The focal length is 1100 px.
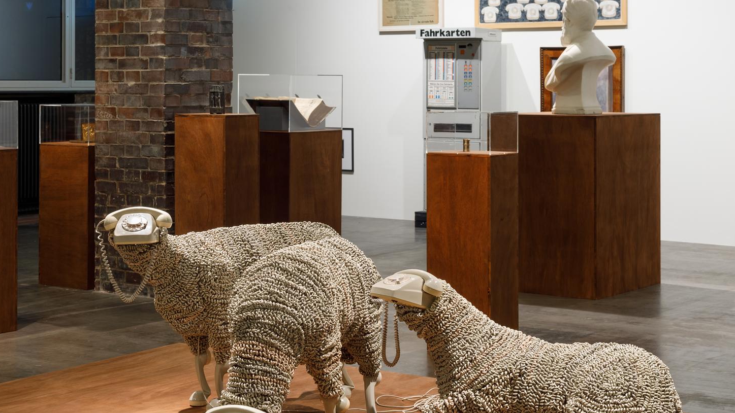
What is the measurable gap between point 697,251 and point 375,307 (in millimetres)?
5850

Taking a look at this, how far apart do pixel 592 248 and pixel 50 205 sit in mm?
3471

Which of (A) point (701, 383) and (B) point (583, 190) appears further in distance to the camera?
(B) point (583, 190)

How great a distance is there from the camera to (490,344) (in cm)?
334

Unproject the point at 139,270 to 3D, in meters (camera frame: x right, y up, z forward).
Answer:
(-0.75, -0.21, 3.62)

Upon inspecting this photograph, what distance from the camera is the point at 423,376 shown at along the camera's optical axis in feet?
15.2

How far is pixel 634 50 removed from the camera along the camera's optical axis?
9530 millimetres

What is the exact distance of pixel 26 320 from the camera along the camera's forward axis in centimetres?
602

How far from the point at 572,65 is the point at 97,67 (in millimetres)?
2945

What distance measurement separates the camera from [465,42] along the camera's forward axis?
32.9 ft

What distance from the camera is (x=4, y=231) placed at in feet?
18.5

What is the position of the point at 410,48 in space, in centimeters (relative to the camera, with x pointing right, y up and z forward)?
(42, 154, 1078)

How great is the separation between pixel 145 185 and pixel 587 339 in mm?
2791

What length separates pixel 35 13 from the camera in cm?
1138

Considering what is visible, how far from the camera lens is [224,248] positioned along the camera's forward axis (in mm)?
3804

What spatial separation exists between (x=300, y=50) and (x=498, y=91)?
7.84 ft

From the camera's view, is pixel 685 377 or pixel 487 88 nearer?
pixel 685 377

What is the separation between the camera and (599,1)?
381 inches

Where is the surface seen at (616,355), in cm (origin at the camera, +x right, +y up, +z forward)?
(75, -45, 331)

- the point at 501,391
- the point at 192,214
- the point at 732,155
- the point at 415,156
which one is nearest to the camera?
the point at 501,391

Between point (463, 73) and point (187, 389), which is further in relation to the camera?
point (463, 73)

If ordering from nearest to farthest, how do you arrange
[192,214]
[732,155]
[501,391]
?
[501,391] → [192,214] → [732,155]

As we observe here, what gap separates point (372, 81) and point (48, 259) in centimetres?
470
